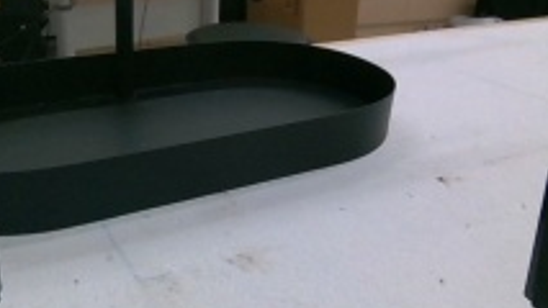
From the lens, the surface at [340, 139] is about 11.9 inches away.
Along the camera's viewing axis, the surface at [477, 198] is 11.3 inches out.
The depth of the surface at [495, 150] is 13.5 inches.
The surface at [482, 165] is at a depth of 12.6 inches.
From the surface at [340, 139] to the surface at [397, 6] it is 118.0 inches.
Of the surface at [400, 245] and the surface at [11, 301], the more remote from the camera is the surface at [400, 245].
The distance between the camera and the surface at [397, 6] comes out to 123.1 inches.
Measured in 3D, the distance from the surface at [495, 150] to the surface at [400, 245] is 5.1 inches.
